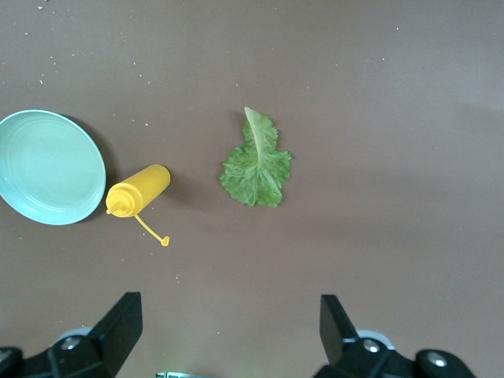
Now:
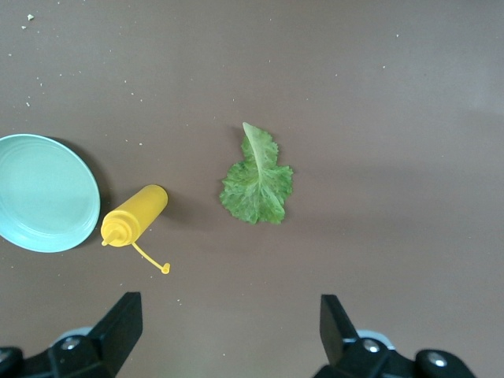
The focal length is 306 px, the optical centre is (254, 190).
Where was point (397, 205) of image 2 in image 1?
[391, 195]
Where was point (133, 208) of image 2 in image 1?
[137, 182]
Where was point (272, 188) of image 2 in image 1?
[271, 172]
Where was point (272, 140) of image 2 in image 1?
[272, 125]
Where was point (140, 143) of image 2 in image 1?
[146, 124]
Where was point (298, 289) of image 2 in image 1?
[292, 272]
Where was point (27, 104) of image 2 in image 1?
[41, 81]
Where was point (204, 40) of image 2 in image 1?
[211, 26]
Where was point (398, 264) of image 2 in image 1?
[389, 252]
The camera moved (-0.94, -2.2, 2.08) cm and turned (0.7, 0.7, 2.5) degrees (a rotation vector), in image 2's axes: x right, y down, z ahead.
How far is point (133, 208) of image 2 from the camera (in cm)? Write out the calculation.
Same point in image 1: (137, 182)
Lens distortion: small
With the camera's turn undone = (137, 182) rotated by (-0.7, -0.7, -2.5) degrees = (133, 191)
Disparity in y = 191 − 208 = -17 px
Pixels from centre = 191 − 190 = 1 px
Depth = (focal length × move down − pixels from centre × move ahead) ÷ disparity = (306 × (-2.2) − 1 × 2.08) ÷ (-17) = (-673.2 − 2.08) ÷ (-17) = -675.28 ÷ (-17) = 39.7 cm
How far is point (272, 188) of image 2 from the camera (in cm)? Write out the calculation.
Same point in image 1: (271, 172)
Lens distortion: small
With the camera's turn undone = (271, 172) rotated by (-0.7, -0.7, -2.5) degrees = (267, 175)
Disparity in y = 175 − 188 = -13 px
Pixels from centre = 175 − 190 = -15 px
Depth = (focal length × move down − pixels from centre × move ahead) ÷ disparity = (306 × (-2.2) − (-15) × 2.08) ÷ (-13) = (-673.2 − (-31.2)) ÷ (-13) = -642 ÷ (-13) = 49.4 cm
